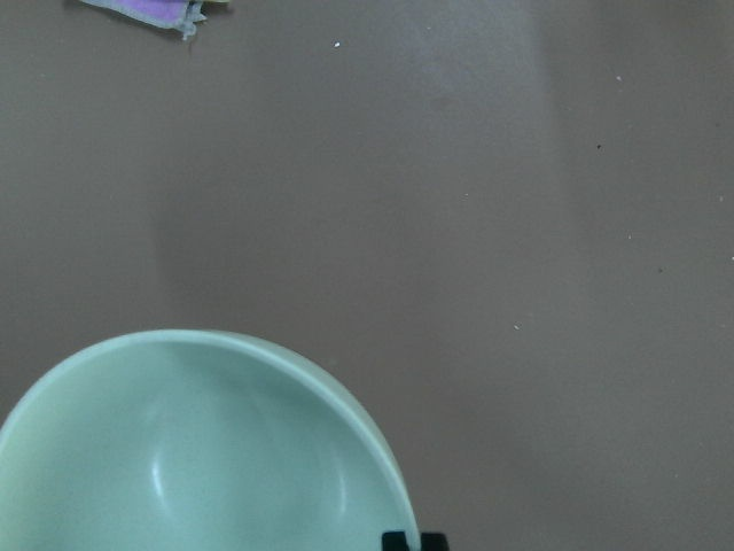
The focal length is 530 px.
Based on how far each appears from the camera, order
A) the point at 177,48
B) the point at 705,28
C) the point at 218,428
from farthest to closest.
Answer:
the point at 177,48 > the point at 705,28 > the point at 218,428

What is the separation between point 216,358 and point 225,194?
20.7 cm

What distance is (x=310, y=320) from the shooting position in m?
0.36

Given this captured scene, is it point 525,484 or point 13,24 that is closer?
point 525,484

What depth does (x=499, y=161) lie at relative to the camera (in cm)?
34.3

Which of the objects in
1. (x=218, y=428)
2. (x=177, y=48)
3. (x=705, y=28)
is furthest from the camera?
(x=177, y=48)

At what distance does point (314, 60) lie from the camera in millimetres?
361

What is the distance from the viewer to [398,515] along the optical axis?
18.1cm

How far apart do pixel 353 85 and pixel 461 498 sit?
284 millimetres

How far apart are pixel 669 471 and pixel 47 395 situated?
0.34 meters

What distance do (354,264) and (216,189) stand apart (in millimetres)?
112

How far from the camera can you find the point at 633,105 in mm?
330

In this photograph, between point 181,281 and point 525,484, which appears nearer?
point 525,484

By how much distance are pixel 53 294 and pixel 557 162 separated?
37.0 cm

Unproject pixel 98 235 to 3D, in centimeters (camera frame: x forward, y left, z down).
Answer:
(38.8, 19.8, -2.8)

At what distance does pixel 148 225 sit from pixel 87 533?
239mm

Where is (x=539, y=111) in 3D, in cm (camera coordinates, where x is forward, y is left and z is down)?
(33.9, -10.9, -10.3)

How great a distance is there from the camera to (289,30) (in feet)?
1.19

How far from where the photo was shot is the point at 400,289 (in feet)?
1.16

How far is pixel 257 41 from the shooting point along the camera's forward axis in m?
0.37

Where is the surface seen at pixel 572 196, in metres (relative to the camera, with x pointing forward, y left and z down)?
(0.336, -0.129, -0.049)

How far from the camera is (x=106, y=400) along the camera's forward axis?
187mm

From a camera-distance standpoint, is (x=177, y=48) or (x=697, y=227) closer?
(x=697, y=227)
